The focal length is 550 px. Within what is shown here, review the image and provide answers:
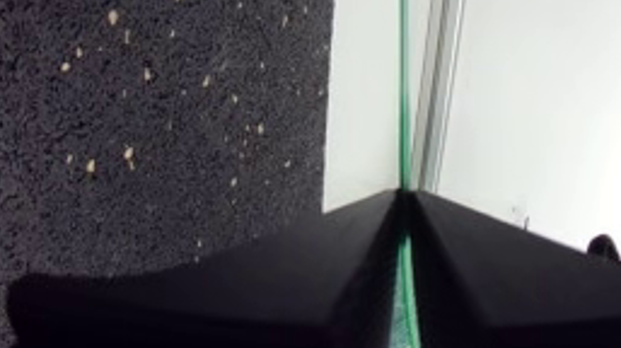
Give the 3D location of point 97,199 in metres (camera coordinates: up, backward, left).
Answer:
(-0.013, -0.210, 0.085)

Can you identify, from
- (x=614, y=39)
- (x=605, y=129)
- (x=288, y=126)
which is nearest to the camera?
(x=288, y=126)

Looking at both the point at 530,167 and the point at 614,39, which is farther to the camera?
the point at 530,167

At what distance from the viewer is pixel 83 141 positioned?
0.639 feet

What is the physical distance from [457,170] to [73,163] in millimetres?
699

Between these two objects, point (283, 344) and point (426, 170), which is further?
point (426, 170)

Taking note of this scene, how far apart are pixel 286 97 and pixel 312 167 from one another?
0.275 ft

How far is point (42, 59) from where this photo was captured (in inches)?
6.51

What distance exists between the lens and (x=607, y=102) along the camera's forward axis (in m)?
0.67

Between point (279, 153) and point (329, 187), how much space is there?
0.15 m

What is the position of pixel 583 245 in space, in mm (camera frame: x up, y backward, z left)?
(-127, -783, -417)

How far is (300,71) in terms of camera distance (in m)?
0.35

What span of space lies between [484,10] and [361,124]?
0.29 m

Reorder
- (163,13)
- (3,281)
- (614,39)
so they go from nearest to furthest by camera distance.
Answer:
1. (3,281)
2. (163,13)
3. (614,39)

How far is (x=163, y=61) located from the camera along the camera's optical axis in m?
0.22

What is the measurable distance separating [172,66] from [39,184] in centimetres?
8.2

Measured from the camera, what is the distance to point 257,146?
0.32m

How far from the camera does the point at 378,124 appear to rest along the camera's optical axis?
0.59m

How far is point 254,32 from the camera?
28.4 cm

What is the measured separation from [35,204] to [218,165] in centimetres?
12.2

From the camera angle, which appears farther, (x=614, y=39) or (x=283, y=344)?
(x=614, y=39)

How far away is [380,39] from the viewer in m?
0.52

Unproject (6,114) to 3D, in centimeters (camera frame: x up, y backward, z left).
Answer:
(1.4, -15.8, 9.9)
